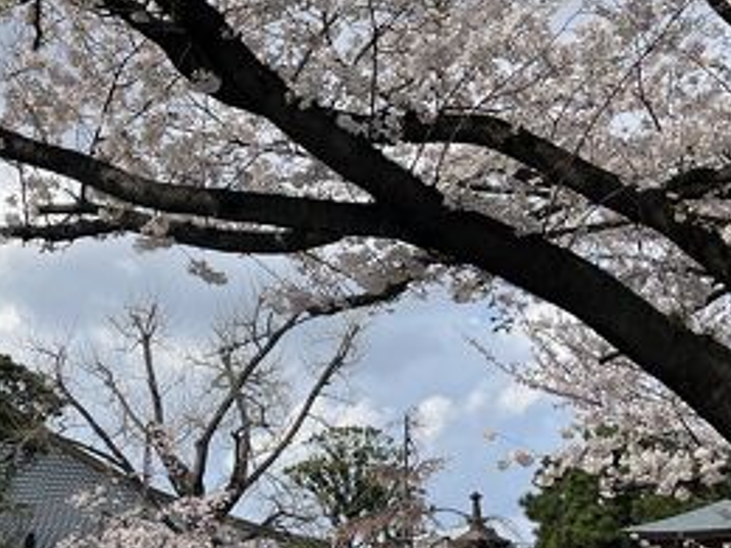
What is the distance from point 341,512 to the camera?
124 ft

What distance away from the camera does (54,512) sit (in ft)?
107

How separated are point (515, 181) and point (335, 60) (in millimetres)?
1529

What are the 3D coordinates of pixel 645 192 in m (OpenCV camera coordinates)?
(1.36, -0.40, 6.53)

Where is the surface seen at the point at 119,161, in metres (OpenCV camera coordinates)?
(-1.48, -0.68, 7.53)

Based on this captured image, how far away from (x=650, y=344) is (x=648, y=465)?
936cm

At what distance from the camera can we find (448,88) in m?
7.44

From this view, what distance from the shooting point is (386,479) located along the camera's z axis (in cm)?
3021

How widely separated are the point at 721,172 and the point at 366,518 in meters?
22.0

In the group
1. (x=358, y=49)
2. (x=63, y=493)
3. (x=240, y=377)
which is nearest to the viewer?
(x=358, y=49)

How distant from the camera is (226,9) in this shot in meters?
7.19

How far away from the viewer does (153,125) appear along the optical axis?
773cm

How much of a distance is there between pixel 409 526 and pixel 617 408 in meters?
14.4

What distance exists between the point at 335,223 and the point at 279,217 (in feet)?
0.88

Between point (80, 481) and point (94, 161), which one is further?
point (80, 481)

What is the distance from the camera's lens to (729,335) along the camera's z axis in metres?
12.5

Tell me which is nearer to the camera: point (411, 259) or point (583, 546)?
point (411, 259)

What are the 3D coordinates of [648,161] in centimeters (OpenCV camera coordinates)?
(189, -76, 901)

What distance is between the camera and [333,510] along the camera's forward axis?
3773 centimetres

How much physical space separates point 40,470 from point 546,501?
14.2 meters

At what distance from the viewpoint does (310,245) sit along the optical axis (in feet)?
22.6

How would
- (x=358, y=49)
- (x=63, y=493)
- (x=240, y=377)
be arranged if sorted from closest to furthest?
(x=358, y=49) < (x=240, y=377) < (x=63, y=493)

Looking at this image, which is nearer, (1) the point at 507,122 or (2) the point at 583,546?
(1) the point at 507,122
